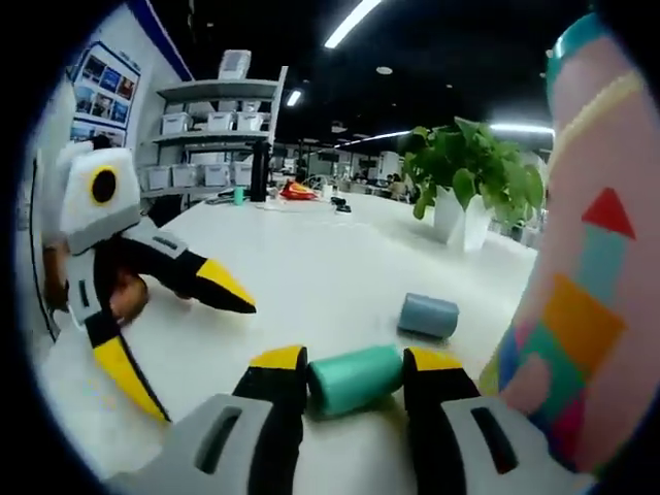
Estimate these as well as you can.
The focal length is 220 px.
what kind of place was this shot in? an open-plan office or lab
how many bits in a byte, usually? eight
How far away does the white table @ column 309, row 268 sit from the point where this was shot, in centimeters? Round it. 26 cm
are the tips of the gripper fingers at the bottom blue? No, the fingertips are yellow.
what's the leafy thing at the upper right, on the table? a potted green plant
How far is the point @ column 356, row 380 from where the picture was taken, in centimeters? Round it. 9 cm
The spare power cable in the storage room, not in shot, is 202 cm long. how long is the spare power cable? The spare power cable is 202 cm long.
What distance is the blue-grey cylinder @ column 428, row 316 from the camera at, in centimeters? Round it. 15 cm
What's the camera depth reading for pixel column 473, row 253, in centimeters? Round it. 43 cm
